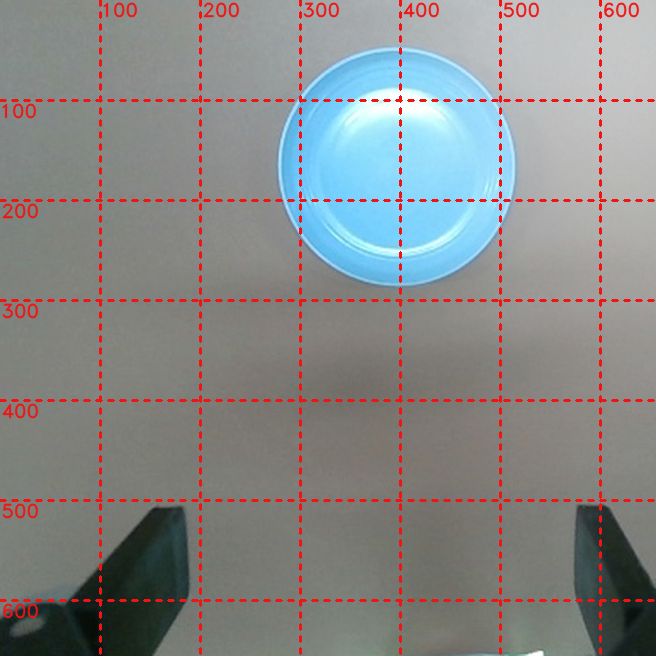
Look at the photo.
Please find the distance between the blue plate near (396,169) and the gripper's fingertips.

42.9 cm

